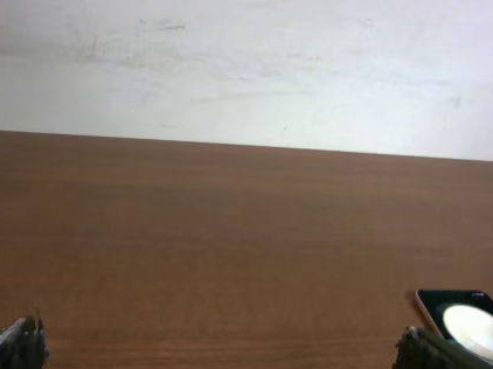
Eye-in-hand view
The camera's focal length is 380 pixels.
The phone, relative to the gripper: left side or right side? right
Approach-axis distance from fingertips to the phone, please. Give it in centimeters. Just the number. 18.6
